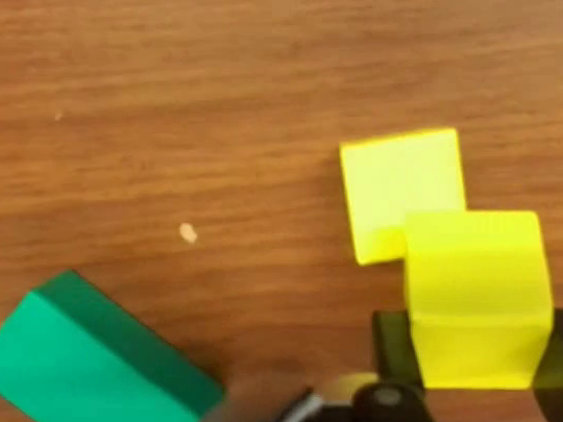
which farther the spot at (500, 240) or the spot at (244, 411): spot at (500, 240)
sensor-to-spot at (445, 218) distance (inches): 6.7
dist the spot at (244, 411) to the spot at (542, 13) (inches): 5.5
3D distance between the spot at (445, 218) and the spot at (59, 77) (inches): 4.6
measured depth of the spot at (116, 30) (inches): 8.6
